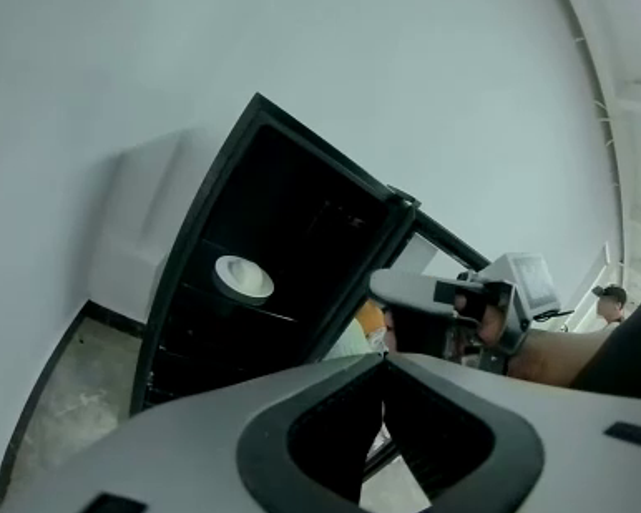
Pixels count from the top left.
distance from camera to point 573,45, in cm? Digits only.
77.0
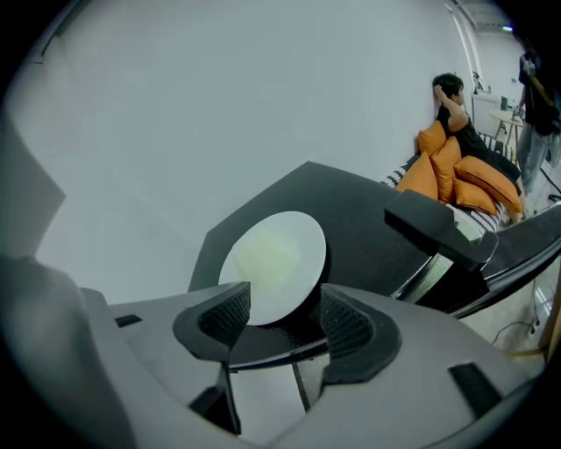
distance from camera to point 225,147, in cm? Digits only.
39.5
